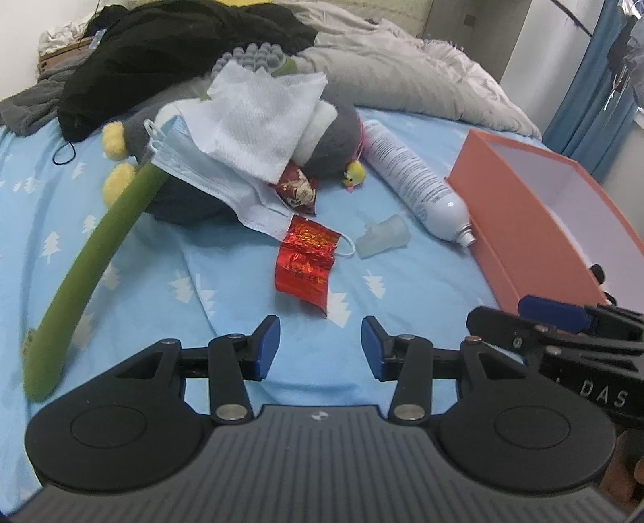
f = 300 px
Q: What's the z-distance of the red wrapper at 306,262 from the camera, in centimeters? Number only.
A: 28.5
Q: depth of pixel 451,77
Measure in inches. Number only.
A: 31.0
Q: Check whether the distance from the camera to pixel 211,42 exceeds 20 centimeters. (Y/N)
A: Y
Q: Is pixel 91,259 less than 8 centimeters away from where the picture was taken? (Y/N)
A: N
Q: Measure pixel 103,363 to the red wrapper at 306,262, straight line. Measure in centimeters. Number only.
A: 21.0
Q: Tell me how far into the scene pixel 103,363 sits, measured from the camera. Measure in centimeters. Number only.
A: 18.9
